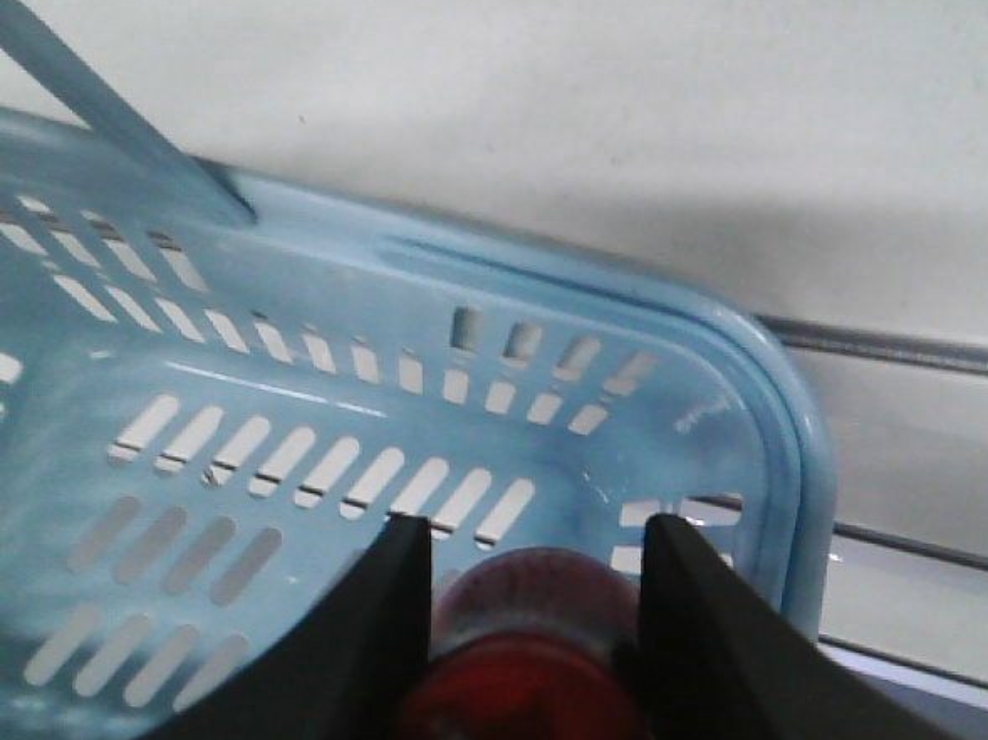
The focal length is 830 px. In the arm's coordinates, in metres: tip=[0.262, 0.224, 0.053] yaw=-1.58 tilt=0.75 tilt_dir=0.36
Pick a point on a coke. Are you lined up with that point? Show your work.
Coke: at (527, 688)
Going straight down, the gripper lands at: (536, 573)
Offset right in the picture ≈ 0.007 m
Offset up in the picture ≈ -0.015 m
Picture right, in the arm's axes = (cos(yaw), sin(yaw)) = (cos(-1.58), sin(-1.58)) = (-0.009, -1.000)
Picture up, in the arm's axes = (-sin(yaw), cos(yaw)) = (1.000, -0.009)
Move = offset right * picture right + offset up * picture up = 0.007 * (-0.009, -1.000) + (-0.015) * (1.000, -0.009) = (-0.015, -0.007) m
New position = tip + move = (0.262, 0.224) + (-0.015, -0.007) = (0.247, 0.217) m
Length of the move = sqrt((-0.015)^2 + (-0.007)^2) = 0.017 m
Lined up (within 0.02 m)? 0.017 < 0.02, so yes
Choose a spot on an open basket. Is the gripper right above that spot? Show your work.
Open basket: at (738, 388)
Going straight down, the gripper lands at: (536, 573)
Offset right in the picture ≈ 0.028 m
Offset up in the picture ≈ 0.040 m
Picture right, in the arm's axes = (cos(yaw), sin(yaw)) = (cos(-1.58), sin(-1.58)) = (-0.009, -1.000)
Picture up, in the arm's axes = (-sin(yaw), cos(yaw)) = (1.000, -0.009)
Move = offset right * picture right + offset up * picture up = 0.028 * (-0.009, -1.000) + 0.040 * (1.000, -0.009) = (0.040, -0.028) m
New position = tip + move = (0.262, 0.224) + (0.040, -0.028) = (0.302, 0.196) m
Length of the move = sqrt(0.040^2 + (-0.028)^2) = 0.049 m
Lined up (within 0.02 m)? 0.049 >= 0.02, so no
